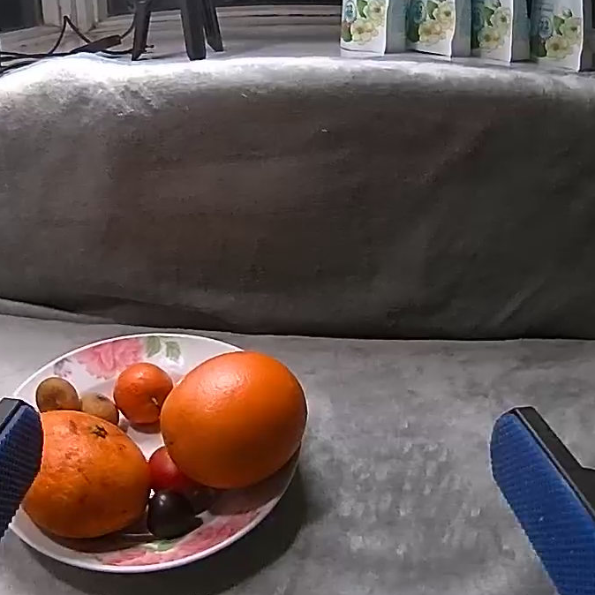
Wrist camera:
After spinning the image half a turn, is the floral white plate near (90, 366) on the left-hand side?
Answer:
no
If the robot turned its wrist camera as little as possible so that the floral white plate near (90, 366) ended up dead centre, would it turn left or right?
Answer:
left
